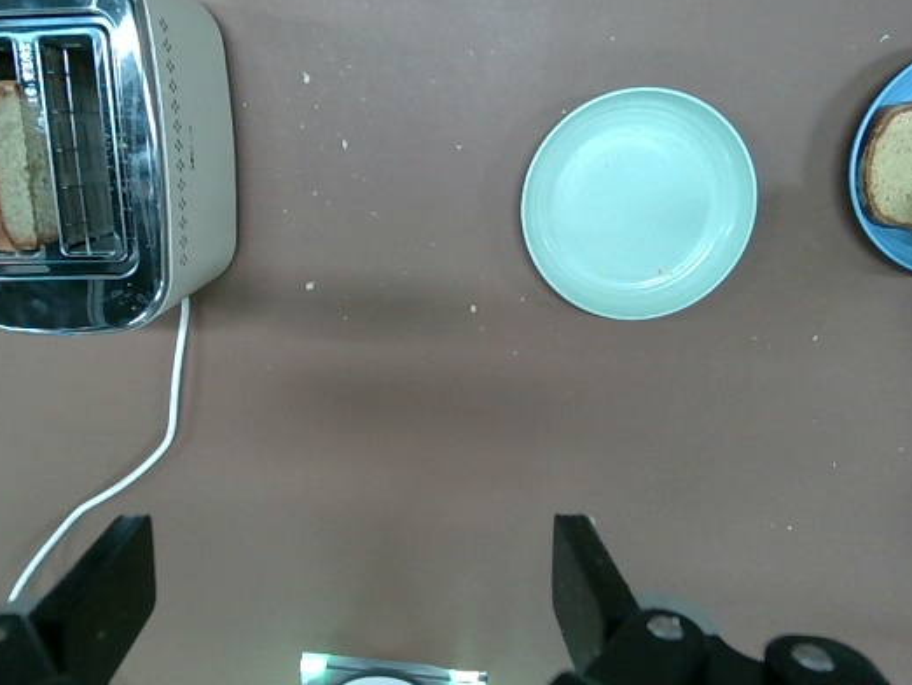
Query: Where should a text box go to avoid covering the toaster, right or left?
Result: Right.
Query: Tapping the toaster on its left edge sends it which way, away from the centre or toward the centre of the image?
Result: Toward the centre.
